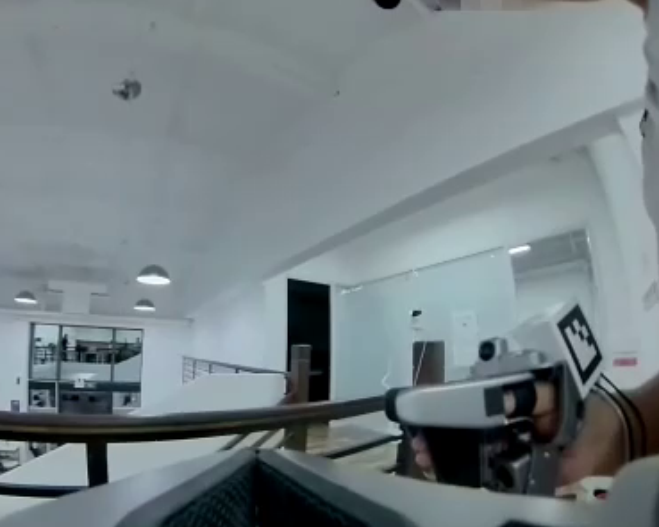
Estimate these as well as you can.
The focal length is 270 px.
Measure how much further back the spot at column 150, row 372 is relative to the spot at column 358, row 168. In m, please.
2.50 metres

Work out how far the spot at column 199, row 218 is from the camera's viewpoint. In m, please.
4.12 metres

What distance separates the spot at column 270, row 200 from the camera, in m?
3.27 metres

